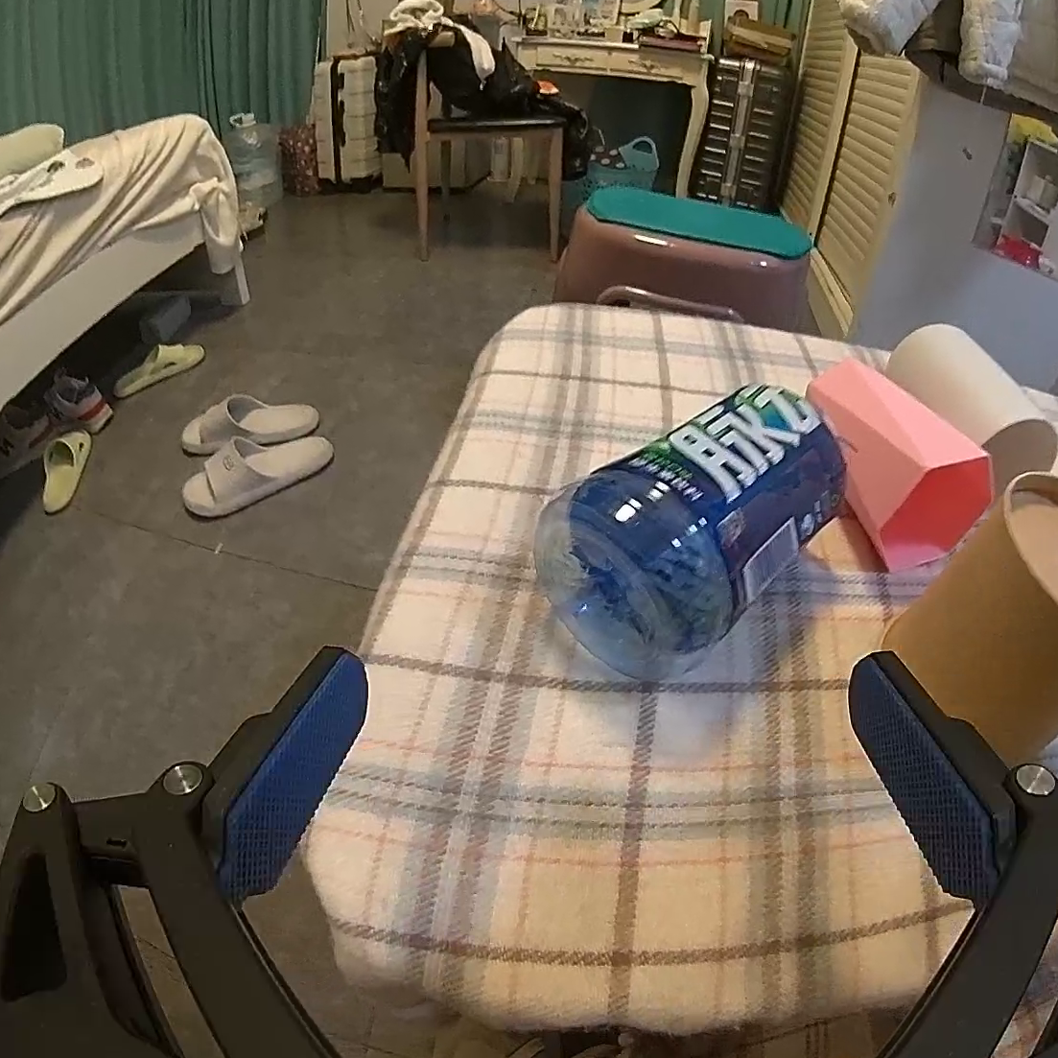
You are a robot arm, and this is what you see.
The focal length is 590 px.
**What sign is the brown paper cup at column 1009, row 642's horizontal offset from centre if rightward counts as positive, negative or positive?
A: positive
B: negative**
A

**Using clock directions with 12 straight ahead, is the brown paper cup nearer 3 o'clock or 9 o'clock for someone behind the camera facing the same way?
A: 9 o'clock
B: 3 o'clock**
B

